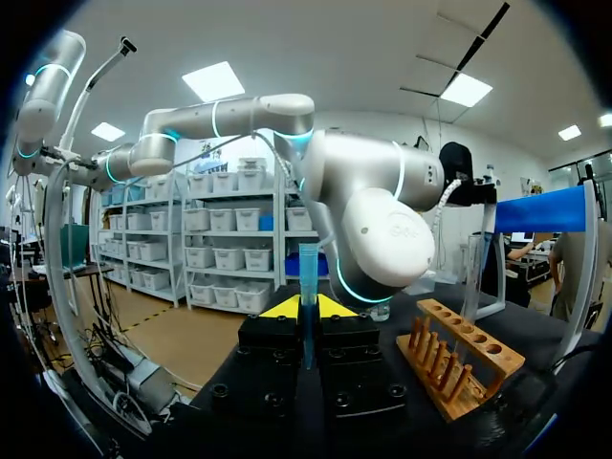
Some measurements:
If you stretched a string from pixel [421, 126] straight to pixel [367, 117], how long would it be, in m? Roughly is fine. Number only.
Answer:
0.8
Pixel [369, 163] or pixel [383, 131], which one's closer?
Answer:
pixel [369, 163]
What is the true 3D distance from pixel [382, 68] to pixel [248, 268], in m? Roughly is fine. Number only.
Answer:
2.6
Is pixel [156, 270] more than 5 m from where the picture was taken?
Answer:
no
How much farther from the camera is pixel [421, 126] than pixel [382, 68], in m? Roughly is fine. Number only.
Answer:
0.8
